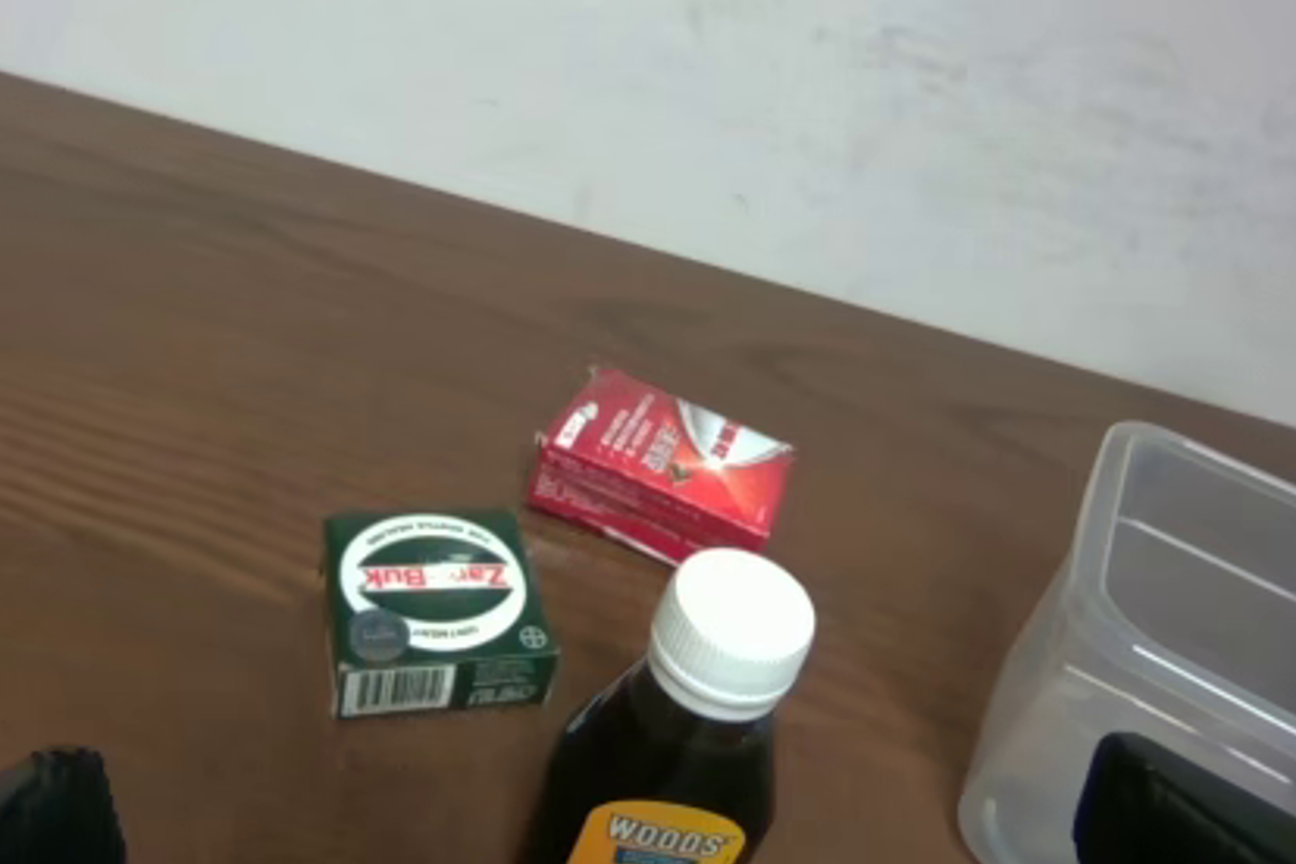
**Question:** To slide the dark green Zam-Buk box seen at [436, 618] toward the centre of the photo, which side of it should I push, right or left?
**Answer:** left

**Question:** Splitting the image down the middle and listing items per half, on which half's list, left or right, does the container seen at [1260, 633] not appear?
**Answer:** left

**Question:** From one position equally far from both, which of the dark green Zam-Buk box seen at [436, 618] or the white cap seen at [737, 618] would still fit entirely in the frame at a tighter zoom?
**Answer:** the white cap

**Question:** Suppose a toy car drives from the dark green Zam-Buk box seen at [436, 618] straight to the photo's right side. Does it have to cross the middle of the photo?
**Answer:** yes

